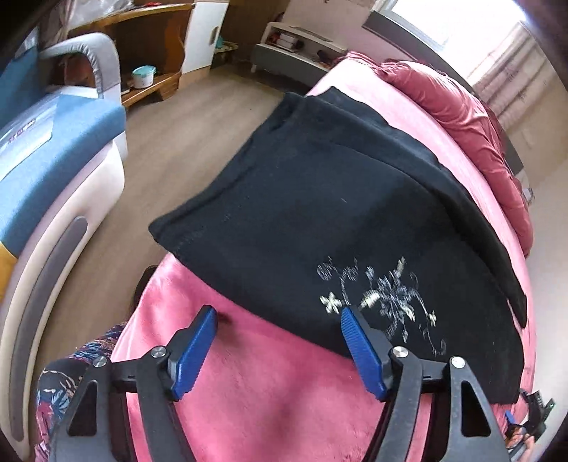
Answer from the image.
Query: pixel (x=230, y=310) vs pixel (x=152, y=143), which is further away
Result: Pixel (x=152, y=143)
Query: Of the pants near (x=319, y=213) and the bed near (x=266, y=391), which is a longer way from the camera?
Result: The pants
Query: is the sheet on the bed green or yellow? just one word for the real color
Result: pink
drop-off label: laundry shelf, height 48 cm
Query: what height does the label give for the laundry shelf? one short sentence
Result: the label says 48 cm.
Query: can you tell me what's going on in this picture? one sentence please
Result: a gripper is held over a bed where a dark piece of clothing is spread out, with some furniture on the floor nearby.
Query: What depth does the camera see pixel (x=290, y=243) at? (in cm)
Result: ~14.3 centimeters
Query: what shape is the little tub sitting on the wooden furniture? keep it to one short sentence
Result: it's round, like a short cup.
